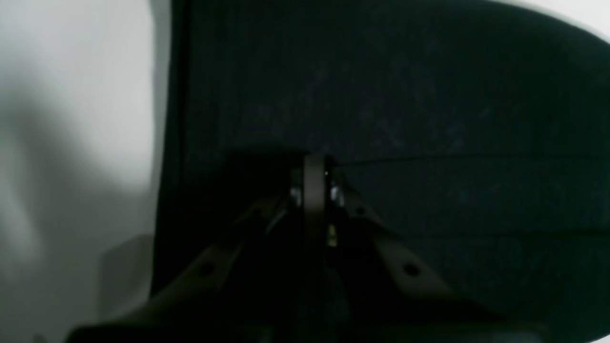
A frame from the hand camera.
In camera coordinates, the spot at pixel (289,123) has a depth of 129 mm.
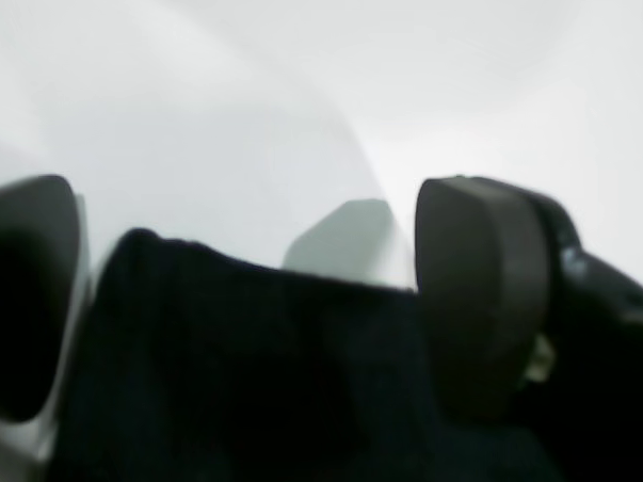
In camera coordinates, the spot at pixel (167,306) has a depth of 114 mm.
